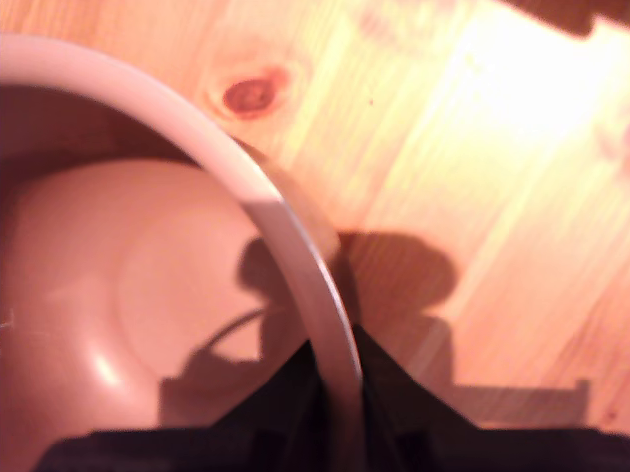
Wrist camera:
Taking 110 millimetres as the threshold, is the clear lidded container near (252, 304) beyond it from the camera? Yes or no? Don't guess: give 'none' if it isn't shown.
none
Quick one: depth of the surface at (497, 144) in mm?
The surface at (497, 144) lies at roughly 182 millimetres from the camera.
Find a dark knot and give the pixel. Don't guess: give 'none' if it isn't shown.
(252, 93)
How far into the scene is the surface at (568, 135), counting from the camera in mm?
In camera coordinates, the surface at (568, 135) has a depth of 175 millimetres.
